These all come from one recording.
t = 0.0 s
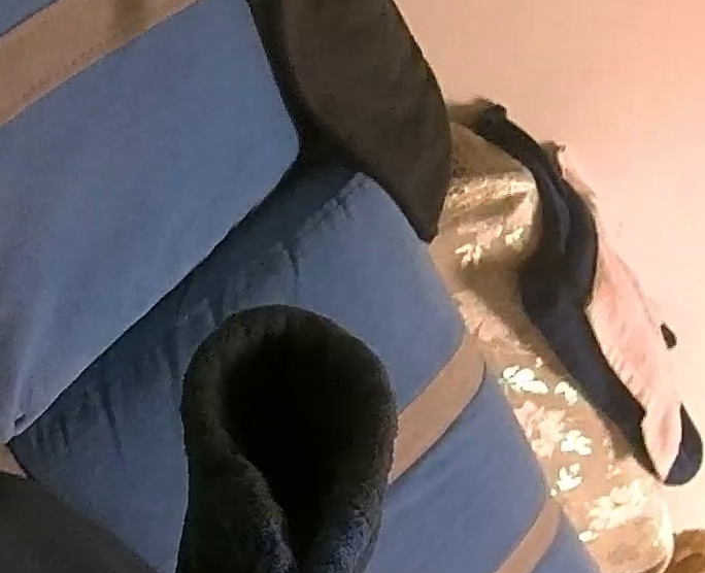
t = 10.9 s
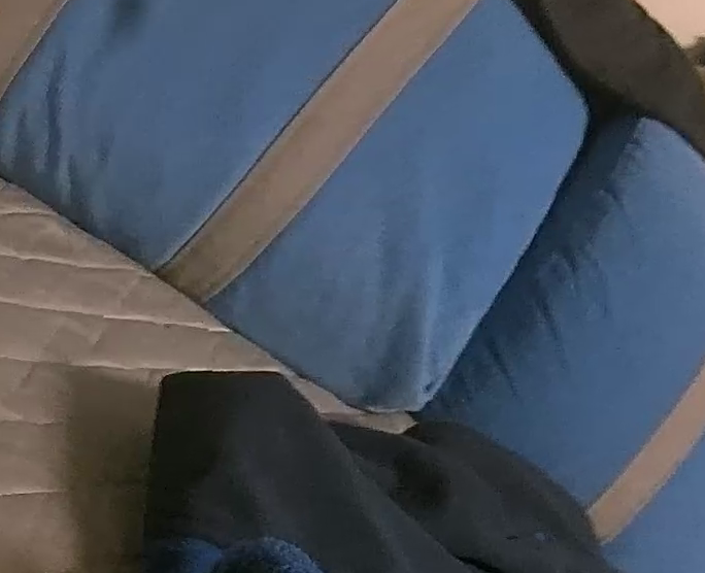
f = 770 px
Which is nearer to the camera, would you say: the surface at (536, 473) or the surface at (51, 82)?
The surface at (51, 82).
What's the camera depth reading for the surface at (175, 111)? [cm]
Approximately 45.4 centimeters.
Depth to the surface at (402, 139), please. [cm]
Approximately 50.2 centimeters.
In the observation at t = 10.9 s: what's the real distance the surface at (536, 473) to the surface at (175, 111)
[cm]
Approximately 33.9 centimeters.
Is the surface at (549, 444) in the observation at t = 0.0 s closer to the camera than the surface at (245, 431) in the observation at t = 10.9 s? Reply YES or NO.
NO.
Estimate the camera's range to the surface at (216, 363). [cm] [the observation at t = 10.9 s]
Approximately 48.6 centimeters.
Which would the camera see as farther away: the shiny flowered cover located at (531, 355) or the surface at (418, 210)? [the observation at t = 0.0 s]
The shiny flowered cover located at (531, 355).
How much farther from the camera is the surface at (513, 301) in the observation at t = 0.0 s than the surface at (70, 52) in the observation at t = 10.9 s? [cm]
27.7 centimeters.
